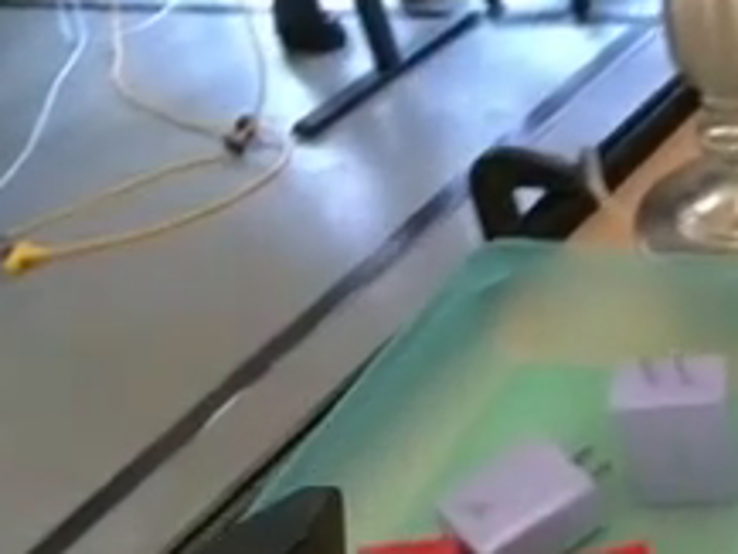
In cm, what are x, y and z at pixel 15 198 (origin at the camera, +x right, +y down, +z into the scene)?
(-97.1, -21.2, 322.9)

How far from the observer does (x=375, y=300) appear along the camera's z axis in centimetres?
223.6

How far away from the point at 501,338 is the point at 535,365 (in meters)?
0.022

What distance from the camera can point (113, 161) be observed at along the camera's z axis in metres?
3.265

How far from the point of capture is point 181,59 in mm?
3837

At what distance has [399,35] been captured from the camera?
3.379 metres

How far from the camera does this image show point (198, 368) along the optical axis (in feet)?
7.319

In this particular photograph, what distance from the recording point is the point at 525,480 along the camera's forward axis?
439mm

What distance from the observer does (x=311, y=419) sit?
53.0 centimetres

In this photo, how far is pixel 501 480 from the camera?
0.443 meters

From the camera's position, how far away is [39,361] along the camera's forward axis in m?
2.448

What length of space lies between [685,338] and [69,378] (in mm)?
2011

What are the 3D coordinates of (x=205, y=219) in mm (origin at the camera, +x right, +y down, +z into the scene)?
(-389, -138, 2787)

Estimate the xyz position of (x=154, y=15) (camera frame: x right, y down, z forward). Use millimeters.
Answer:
(-783, -975, 4322)

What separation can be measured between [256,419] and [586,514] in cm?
162.8

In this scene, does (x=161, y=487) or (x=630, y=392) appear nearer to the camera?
(x=630, y=392)

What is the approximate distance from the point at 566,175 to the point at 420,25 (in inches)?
112.98

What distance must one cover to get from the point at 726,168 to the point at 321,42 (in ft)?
10.143

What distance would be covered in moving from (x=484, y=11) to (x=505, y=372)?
116.83 inches
